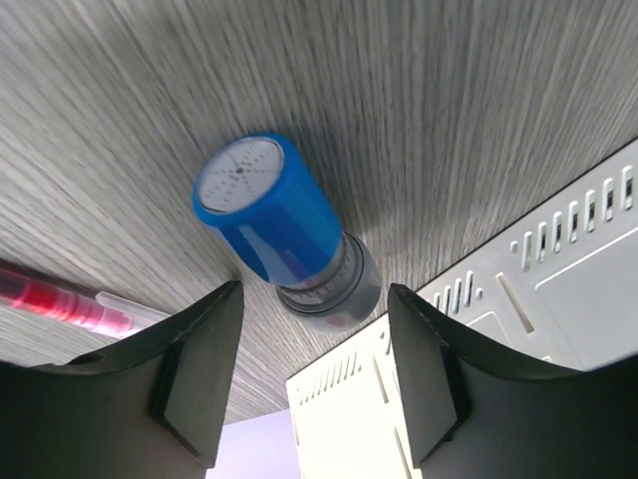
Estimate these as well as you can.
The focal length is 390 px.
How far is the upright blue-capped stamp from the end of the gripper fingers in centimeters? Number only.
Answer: 6
